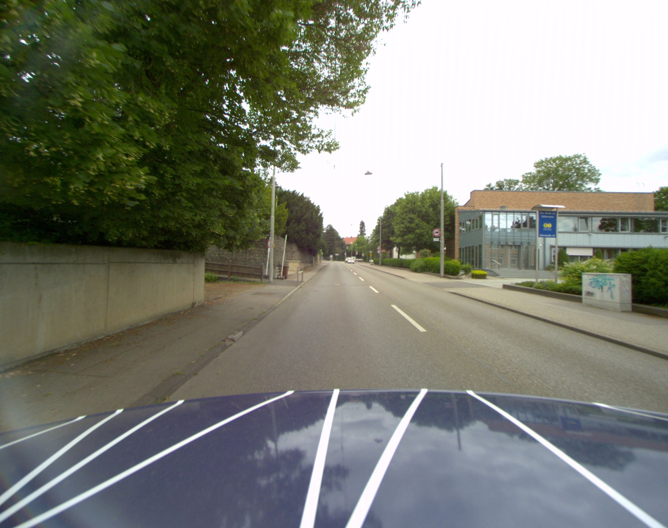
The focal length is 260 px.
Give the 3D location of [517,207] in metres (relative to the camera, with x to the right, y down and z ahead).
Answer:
(21.22, -6.49, 29.54)

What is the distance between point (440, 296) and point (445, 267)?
10.9 m

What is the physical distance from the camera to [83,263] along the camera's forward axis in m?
4.09

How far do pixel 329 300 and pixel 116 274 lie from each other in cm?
677

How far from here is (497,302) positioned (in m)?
9.15

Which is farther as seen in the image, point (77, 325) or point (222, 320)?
point (222, 320)

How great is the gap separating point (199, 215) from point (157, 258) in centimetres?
226

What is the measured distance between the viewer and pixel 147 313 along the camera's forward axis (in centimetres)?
552

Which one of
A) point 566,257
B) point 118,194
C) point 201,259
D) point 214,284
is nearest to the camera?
point 118,194

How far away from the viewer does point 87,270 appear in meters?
4.15

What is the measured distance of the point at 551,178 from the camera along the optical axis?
48.1 meters

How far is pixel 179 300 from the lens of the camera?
6.62m

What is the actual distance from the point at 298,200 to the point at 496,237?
20.7 meters

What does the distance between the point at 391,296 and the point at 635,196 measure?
38644 millimetres

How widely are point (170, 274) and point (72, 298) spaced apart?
2284 mm

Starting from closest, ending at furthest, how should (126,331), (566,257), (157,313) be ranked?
(126,331) < (157,313) < (566,257)

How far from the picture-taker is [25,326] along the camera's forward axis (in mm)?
3350

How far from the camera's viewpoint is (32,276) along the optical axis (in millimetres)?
3414

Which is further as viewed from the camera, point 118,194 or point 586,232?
point 586,232

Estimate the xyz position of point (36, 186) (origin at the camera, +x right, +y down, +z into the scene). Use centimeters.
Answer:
(-250, -66, 220)

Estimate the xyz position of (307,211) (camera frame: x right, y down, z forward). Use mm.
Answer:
(-2980, -5891, 28867)

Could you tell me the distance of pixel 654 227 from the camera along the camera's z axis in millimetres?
27576
